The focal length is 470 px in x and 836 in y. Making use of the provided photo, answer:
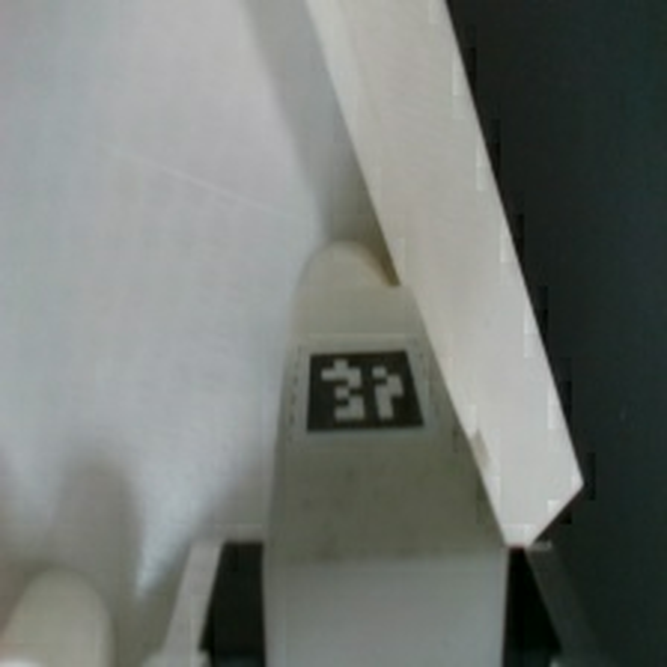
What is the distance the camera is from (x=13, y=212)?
0.14 m

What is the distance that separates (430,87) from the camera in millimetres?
113

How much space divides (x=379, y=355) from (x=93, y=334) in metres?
0.10

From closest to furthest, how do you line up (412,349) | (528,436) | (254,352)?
(412,349)
(528,436)
(254,352)

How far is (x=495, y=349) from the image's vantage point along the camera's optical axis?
12.6 cm

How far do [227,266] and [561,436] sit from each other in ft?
0.33

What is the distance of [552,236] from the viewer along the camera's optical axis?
151 millimetres

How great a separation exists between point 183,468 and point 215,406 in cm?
1.7

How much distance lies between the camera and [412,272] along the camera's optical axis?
12.1 cm

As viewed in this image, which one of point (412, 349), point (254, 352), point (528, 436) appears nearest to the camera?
point (412, 349)

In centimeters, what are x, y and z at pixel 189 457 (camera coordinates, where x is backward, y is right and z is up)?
(-15.7, -5.0, -2.4)

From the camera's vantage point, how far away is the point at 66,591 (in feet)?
0.53

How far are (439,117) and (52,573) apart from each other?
151mm

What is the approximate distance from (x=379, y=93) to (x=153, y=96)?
68 mm

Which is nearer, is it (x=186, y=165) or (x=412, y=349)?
(x=412, y=349)

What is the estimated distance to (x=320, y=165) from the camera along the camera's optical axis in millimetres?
142

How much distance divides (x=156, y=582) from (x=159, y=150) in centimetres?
8.4

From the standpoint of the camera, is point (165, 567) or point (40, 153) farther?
point (165, 567)

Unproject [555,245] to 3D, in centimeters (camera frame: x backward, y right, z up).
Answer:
(-15.1, 7.0, 1.5)

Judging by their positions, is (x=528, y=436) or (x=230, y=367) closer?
(x=528, y=436)

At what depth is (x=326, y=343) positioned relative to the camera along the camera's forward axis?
9.8cm

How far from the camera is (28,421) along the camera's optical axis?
0.15m

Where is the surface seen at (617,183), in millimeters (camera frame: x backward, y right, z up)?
(-149, 88, 26)
